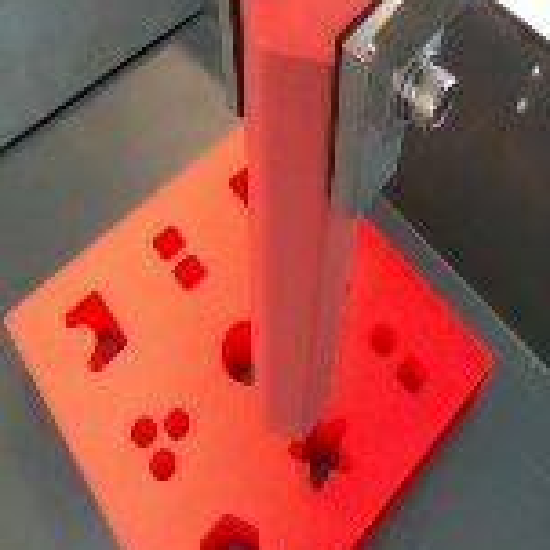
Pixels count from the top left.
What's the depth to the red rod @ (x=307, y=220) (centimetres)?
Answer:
14.4
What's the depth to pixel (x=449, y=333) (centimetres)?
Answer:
36.9
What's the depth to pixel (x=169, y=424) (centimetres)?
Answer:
34.4
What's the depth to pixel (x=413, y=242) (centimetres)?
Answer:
45.9
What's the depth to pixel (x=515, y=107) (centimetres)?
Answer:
36.0
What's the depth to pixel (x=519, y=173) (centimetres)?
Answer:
37.5
